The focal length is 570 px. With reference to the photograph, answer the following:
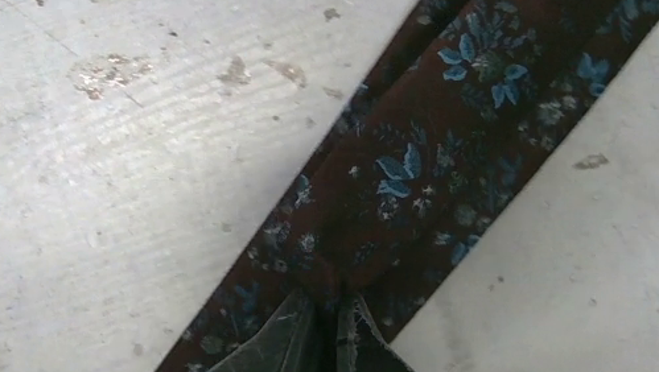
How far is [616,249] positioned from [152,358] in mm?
151

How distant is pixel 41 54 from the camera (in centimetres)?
16.6

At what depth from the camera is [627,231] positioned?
0.594 ft

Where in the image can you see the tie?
(453, 114)

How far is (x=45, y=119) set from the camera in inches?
6.56

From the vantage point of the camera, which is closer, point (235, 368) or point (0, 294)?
point (235, 368)

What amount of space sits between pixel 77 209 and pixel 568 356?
0.529 feet

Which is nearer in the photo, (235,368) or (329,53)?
(235,368)

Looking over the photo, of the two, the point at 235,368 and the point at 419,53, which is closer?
the point at 235,368

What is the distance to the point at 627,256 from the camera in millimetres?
181

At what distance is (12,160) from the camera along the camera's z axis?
0.167 metres

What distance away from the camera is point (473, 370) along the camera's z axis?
18.0cm

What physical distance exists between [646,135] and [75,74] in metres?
0.173

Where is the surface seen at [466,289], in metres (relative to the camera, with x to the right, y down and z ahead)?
(0.044, 0.033, 0.178)

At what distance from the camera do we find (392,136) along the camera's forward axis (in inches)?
6.30

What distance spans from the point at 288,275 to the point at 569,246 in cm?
9.1

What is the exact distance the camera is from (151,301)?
6.76 inches

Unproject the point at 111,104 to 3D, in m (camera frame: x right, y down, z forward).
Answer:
(-0.062, -0.023, 0.168)
